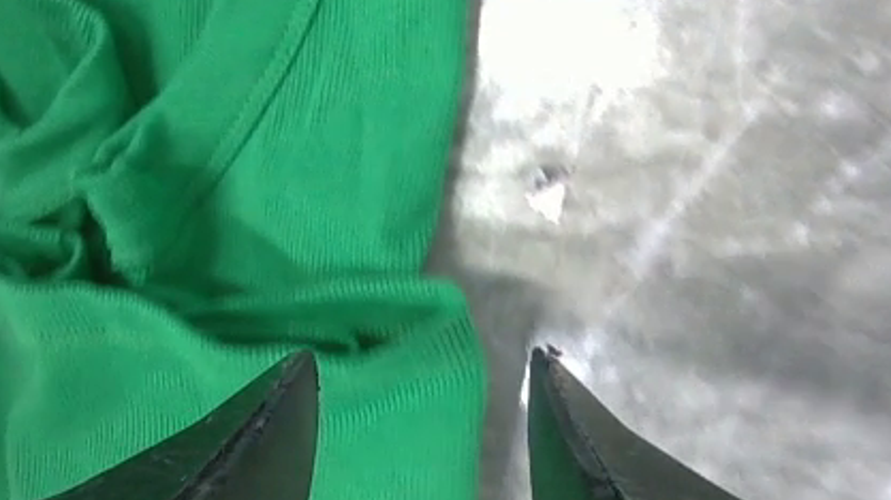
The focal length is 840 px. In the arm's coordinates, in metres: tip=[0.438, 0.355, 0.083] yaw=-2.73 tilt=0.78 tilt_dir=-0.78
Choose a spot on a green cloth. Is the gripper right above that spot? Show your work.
Green cloth: pixel (167, 67)
Spot straight below the gripper: (520, 303)
Gap right in the image ≈ -0.093 m
Gap up in the image ≈ 0.059 m
Image right, in the arm's axes = (cos(yaw), sin(yaw)) = (cos(-2.73), sin(-2.73)) = (-0.916, -0.400)
Image up, in the arm's axes = (-sin(yaw), cos(yaw)) = (0.400, -0.916)
Move = gap right × image right + gap up × image up = -0.093 × (-0.916, -0.400) + 0.059 × (0.400, -0.916) = (0.109, -0.017) m
Target = tip + move = (0.438, 0.355) + (0.109, -0.017) = (0.547, 0.338) m
Length of the move = √(0.109² + (-0.017)²) = 0.110 m
Lined up (within 0.02 m)? 0.110 ≥ 0.02, so no
